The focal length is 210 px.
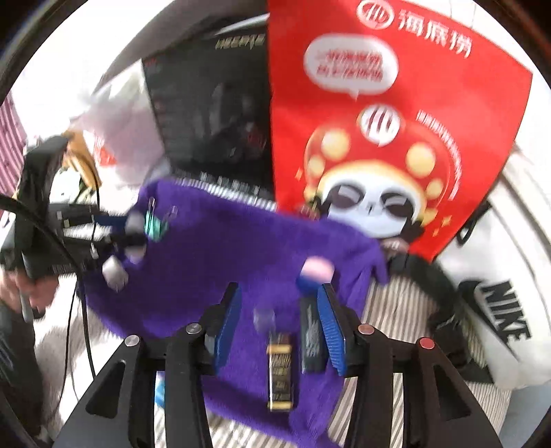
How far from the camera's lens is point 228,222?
0.269 m

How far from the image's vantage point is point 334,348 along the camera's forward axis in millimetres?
75

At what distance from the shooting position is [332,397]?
0.128 metres

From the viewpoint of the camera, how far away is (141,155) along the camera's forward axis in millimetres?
294

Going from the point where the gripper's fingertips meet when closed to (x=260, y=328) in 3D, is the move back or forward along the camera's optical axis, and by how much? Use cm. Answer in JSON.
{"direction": "forward", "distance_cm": 5.3}

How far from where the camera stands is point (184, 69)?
17.6cm

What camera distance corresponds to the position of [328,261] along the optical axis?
22.8 cm

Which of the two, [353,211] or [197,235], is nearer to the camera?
[353,211]

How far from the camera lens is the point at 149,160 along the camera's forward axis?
0.311 meters

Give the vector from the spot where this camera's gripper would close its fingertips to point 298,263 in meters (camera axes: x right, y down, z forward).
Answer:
(0.019, -0.003, 0.108)

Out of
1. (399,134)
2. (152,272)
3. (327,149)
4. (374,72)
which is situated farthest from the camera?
(152,272)

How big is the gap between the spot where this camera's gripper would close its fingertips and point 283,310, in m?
0.088

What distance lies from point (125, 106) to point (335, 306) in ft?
1.229

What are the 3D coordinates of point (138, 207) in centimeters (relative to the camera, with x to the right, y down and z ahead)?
(-21.3, -4.0, 26.8)

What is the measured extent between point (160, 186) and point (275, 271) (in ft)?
0.731

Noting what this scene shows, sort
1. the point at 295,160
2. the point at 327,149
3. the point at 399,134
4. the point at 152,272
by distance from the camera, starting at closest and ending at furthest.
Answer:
the point at 399,134 → the point at 327,149 → the point at 295,160 → the point at 152,272

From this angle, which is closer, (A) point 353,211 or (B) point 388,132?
(B) point 388,132

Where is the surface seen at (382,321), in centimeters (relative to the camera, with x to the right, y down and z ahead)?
(11.3, 9.6, 19.9)

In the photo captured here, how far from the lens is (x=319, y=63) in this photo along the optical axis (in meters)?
0.127

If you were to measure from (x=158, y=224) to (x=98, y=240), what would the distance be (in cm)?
11.4

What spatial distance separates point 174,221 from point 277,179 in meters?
0.161

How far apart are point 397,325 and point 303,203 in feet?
0.589

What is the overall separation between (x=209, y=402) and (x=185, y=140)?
0.323m

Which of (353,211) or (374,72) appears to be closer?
(374,72)

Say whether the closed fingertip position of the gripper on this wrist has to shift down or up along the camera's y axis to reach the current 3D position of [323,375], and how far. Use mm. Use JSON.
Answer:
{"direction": "down", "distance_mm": 91}

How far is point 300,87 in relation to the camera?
149mm

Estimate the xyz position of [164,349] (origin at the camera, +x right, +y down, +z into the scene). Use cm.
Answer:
(-4.4, 4.5, 6.4)
